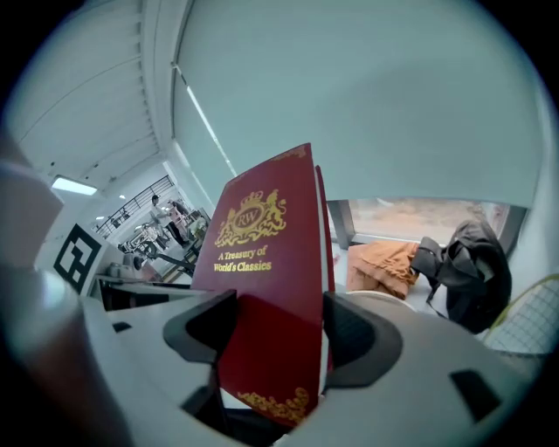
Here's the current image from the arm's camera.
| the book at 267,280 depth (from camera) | 3.6 in. |
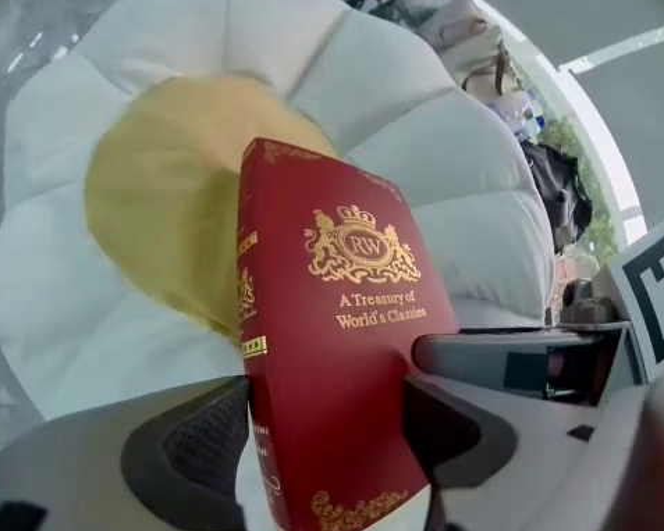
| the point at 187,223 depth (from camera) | 5.8 in. |
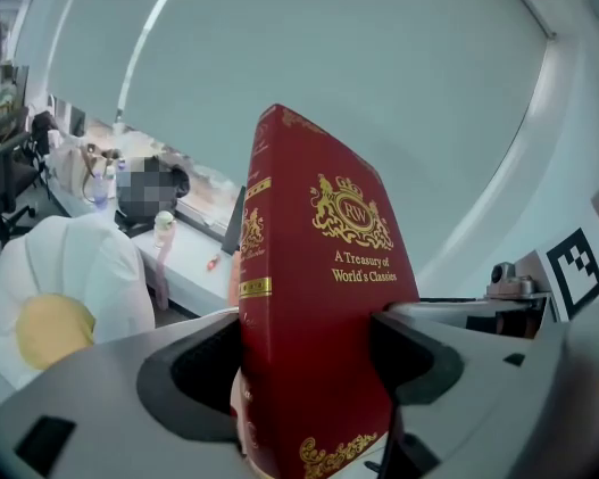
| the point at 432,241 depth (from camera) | 25.8 in. |
